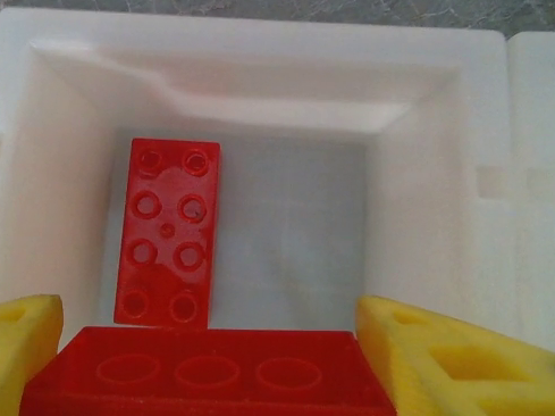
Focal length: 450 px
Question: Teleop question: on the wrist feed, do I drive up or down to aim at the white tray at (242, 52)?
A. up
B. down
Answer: A.

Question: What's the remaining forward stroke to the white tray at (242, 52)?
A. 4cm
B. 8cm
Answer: A.

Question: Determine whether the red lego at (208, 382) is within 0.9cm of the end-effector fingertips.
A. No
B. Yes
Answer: A.

